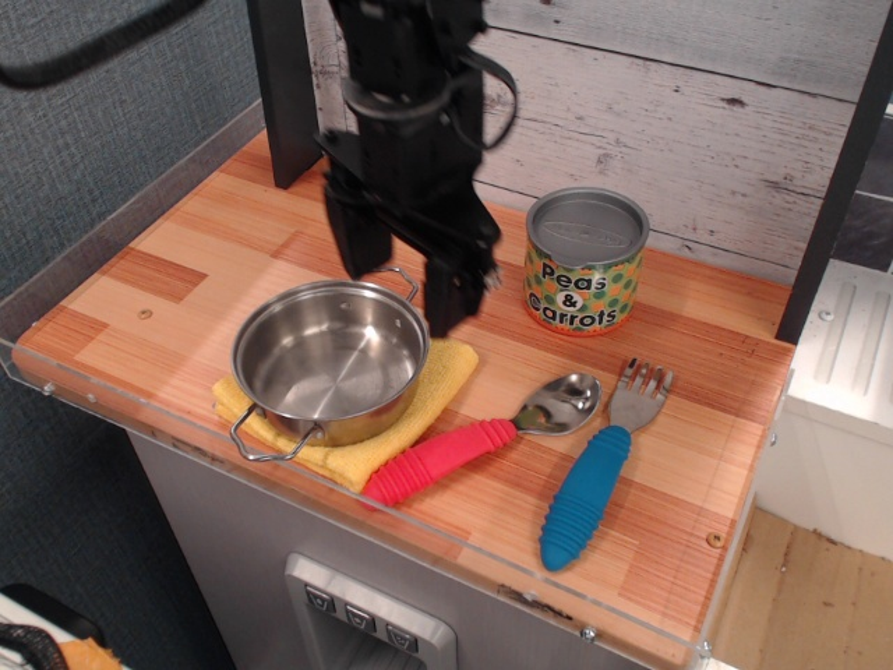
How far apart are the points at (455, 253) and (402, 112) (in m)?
0.062
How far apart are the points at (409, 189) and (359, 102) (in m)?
0.041
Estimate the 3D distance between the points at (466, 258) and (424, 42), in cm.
8.6
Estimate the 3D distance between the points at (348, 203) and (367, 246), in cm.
3.2
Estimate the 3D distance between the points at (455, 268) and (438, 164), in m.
0.042
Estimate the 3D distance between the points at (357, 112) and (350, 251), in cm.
9.4
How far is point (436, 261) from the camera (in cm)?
34.1
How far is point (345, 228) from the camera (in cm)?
38.1
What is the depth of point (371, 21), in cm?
29.0
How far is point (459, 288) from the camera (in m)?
0.350
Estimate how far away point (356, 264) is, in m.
0.401
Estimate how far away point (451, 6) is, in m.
0.290
